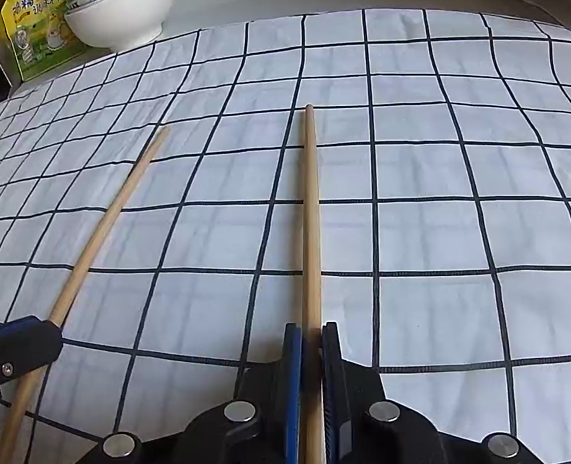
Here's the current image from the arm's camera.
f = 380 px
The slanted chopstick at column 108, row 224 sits 18.9 cm from the camera.
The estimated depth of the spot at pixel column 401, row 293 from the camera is 13.6 cm.
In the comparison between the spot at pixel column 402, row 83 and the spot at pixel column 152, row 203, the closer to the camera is the spot at pixel column 152, row 203.
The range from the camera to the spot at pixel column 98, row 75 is 31.7 cm.
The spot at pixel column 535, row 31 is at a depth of 21.1 cm.
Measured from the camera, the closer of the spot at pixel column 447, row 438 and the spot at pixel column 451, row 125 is the spot at pixel column 447, row 438.
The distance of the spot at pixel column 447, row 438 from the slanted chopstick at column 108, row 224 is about 18.4 cm.
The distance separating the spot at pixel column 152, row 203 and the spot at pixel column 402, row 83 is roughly 16.9 cm.
